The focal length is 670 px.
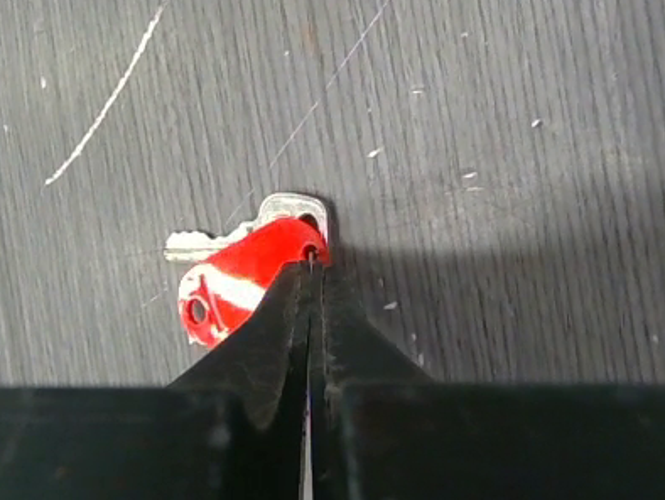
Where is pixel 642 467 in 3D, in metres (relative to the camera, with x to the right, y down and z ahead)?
(0.015, 0.011, 0.033)

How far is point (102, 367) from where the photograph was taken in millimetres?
200

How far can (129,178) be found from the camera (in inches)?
7.28

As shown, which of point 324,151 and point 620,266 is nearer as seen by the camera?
point 620,266

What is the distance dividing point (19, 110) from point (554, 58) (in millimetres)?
161

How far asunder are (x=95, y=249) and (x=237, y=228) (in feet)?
0.174

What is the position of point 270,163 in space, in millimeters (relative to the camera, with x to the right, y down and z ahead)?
(-15, -21, 161)

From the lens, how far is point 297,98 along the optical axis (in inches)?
6.12

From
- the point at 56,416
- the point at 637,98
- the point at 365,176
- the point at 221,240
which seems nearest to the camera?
the point at 56,416

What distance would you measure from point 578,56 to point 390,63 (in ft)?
0.128

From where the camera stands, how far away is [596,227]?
0.128 m

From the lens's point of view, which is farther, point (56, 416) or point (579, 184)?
point (579, 184)

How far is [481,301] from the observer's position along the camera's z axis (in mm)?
141

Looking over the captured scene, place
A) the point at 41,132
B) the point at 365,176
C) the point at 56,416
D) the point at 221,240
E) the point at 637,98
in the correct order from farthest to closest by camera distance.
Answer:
the point at 41,132
the point at 221,240
the point at 365,176
the point at 637,98
the point at 56,416

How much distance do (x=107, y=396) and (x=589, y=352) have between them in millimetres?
116

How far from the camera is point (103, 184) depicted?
19.0cm

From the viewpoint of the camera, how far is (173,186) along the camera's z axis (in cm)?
17.8

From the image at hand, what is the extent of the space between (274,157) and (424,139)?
0.039m

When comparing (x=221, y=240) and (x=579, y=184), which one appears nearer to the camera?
(x=579, y=184)

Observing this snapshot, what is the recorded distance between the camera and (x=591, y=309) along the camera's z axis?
0.429 ft

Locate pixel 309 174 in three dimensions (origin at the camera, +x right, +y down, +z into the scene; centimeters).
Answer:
(-0.5, -1.8, 15.7)

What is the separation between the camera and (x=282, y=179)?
0.526ft
